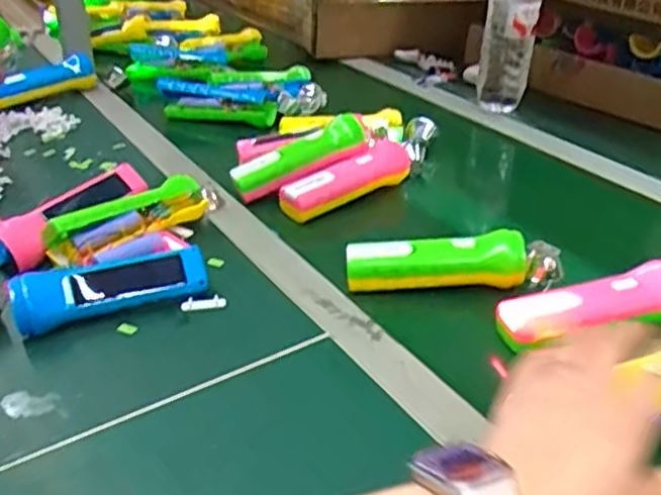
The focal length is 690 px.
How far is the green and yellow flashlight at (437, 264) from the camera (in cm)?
61.8
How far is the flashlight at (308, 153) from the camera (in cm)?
77.3
